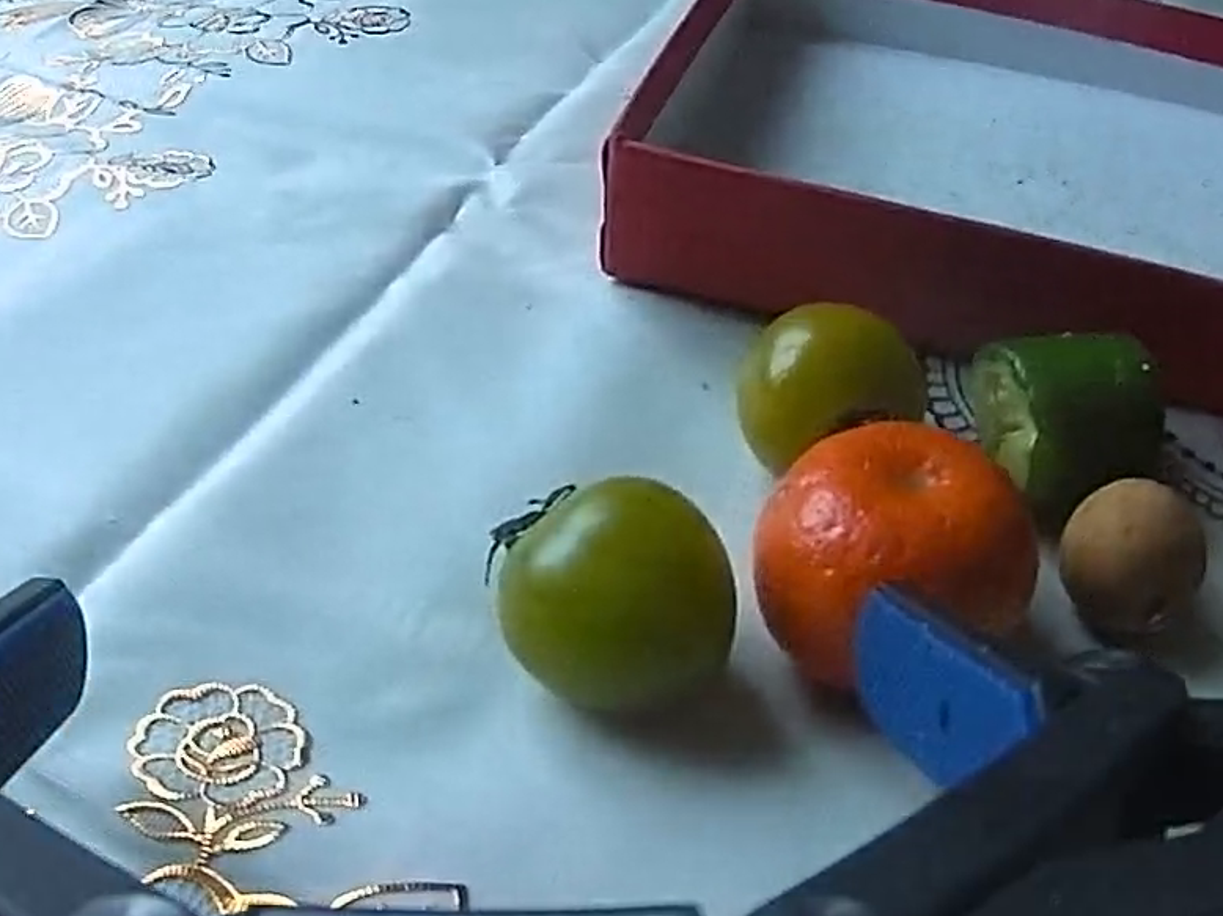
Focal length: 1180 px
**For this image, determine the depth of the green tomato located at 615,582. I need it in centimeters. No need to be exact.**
16cm

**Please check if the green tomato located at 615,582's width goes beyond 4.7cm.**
no

